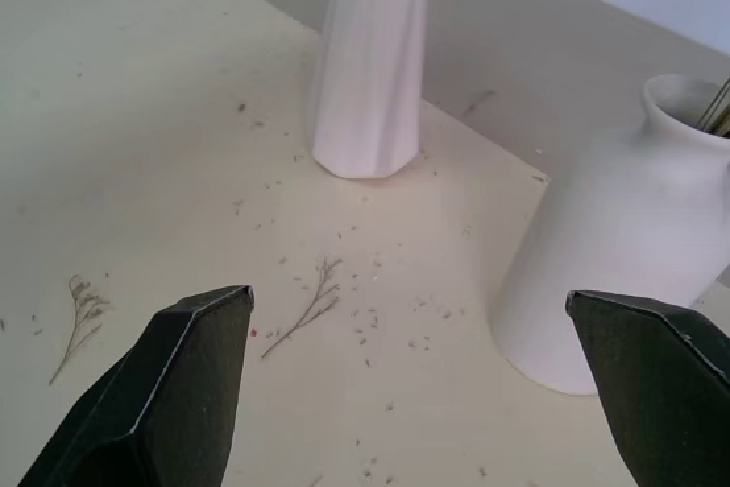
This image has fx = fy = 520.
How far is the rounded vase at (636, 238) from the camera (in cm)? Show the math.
Physical size ≈ 6.7 cm
Opposite edges: (566, 173), (699, 296)
Size in the image = √((699 - 566)² + (296 - 173)²) = 181 px
Distance = focal length · physical size / size in the image = 520 · 6.7 / 181 = 19.2 cm
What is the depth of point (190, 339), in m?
0.073
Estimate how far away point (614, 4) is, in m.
0.634
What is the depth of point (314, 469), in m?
0.209
